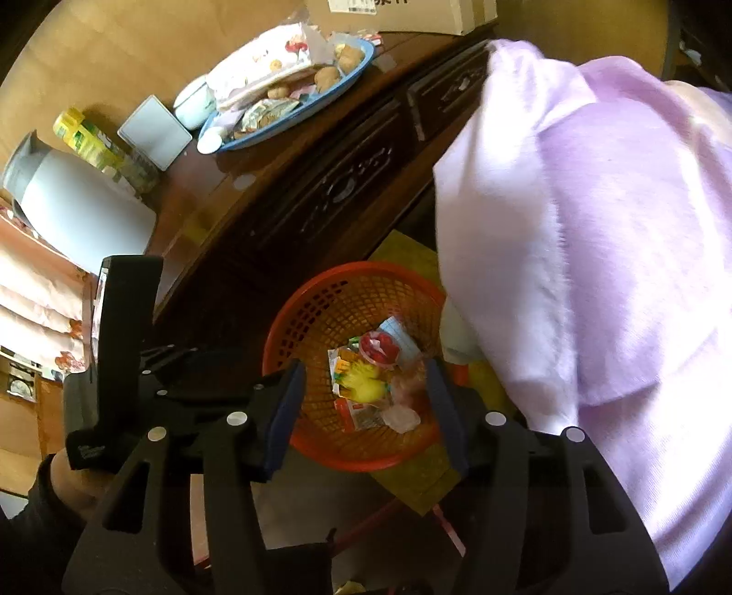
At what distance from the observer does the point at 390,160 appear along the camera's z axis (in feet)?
1.377

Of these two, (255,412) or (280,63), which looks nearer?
(255,412)

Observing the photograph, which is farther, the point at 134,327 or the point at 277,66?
the point at 277,66

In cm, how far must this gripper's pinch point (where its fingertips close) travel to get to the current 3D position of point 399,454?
14.2

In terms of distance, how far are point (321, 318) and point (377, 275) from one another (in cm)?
9.8

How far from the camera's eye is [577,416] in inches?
3.28

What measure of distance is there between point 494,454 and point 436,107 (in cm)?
51.8

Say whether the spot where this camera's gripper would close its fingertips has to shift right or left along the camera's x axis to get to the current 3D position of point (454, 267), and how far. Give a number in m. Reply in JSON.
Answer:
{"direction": "right", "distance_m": 0.037}

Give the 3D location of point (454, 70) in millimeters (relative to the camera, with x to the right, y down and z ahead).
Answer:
(158, -407, 376)

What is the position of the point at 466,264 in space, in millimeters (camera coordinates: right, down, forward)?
(42, -12, 114)

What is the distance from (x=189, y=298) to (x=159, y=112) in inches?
15.69

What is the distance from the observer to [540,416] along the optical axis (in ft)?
0.318

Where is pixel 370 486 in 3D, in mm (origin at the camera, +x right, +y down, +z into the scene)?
(7, 421, 513)

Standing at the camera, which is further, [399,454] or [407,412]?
[407,412]

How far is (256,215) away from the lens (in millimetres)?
307

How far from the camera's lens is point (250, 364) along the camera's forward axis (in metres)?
0.451

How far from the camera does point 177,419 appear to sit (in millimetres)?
98

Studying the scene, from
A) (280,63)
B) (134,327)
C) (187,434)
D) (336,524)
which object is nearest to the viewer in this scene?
(187,434)

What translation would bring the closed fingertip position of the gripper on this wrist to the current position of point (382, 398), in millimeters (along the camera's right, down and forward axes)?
(17, 89, 193)

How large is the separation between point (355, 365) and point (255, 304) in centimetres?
17.6

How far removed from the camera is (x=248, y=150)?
316mm

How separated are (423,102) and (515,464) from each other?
48.9cm

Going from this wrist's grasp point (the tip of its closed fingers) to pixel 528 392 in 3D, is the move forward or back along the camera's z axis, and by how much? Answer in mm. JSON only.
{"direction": "back", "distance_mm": 28}

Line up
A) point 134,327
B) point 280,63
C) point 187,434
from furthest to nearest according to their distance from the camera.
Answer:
point 280,63
point 134,327
point 187,434

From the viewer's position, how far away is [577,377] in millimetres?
84

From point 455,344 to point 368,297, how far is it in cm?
19.0

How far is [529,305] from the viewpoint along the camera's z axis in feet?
0.314
